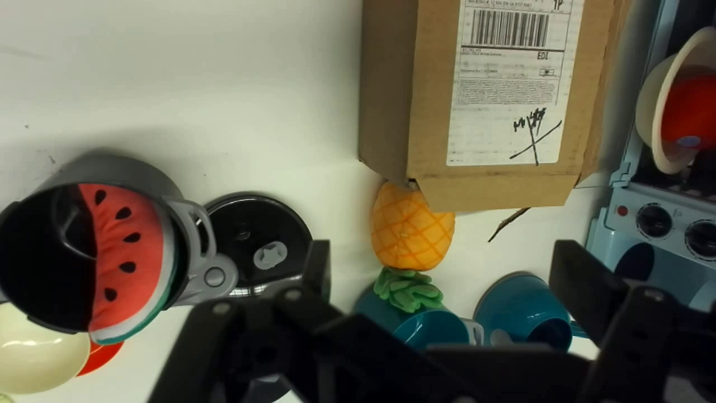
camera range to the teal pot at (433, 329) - 42.9 cm
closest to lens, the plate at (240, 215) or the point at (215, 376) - the point at (215, 376)
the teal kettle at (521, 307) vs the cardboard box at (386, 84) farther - the teal kettle
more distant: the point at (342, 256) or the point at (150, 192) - the point at (342, 256)
